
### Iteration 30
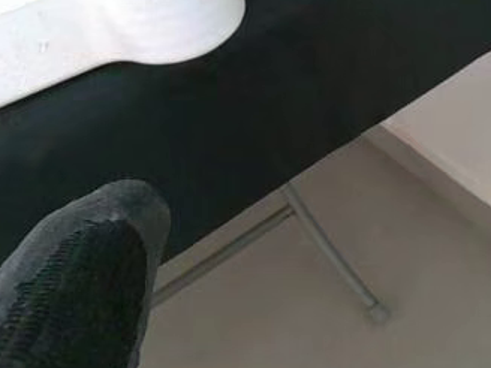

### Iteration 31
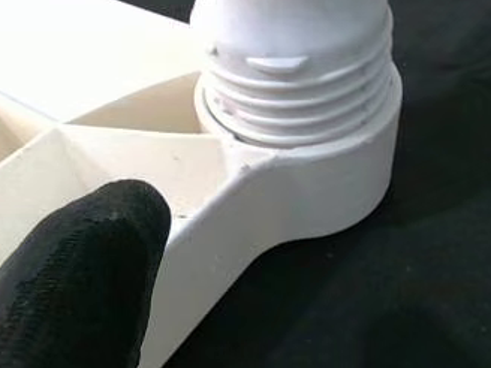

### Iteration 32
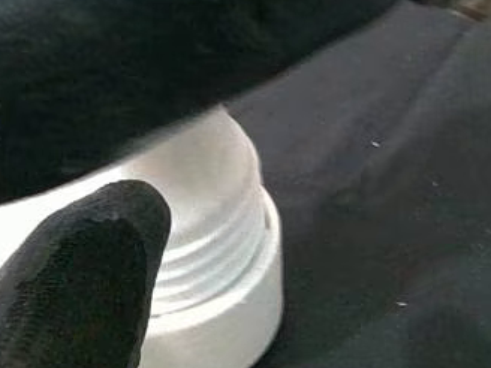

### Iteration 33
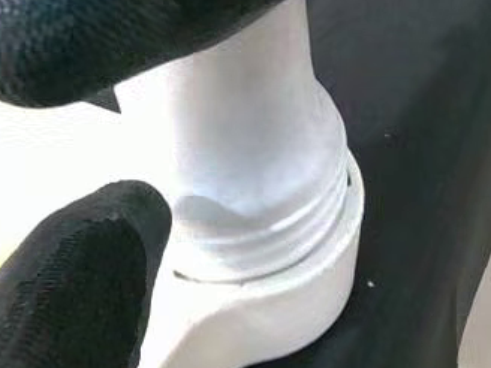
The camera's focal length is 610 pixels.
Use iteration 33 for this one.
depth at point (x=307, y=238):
14.2 centimetres
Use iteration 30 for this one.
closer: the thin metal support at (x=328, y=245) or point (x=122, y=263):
point (x=122, y=263)
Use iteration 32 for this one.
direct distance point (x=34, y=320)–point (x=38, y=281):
0.5 centimetres
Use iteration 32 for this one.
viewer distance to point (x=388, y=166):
26.1 centimetres
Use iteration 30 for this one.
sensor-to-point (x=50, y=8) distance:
24.3 centimetres
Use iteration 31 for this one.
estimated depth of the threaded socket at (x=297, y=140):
17.4 centimetres
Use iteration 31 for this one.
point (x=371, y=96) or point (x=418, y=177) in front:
point (x=371, y=96)
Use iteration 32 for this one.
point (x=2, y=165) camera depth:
7.0 centimetres
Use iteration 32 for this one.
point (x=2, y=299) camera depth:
7.2 centimetres
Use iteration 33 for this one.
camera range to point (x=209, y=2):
6.1 centimetres
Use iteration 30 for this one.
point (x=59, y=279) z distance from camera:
7.5 centimetres
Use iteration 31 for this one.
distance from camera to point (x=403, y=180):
22.3 centimetres
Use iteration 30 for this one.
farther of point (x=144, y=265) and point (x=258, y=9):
point (x=258, y=9)
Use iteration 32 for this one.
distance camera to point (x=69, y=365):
7.1 centimetres
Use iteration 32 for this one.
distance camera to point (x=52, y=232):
8.2 centimetres
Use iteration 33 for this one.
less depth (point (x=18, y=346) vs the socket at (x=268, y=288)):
point (x=18, y=346)
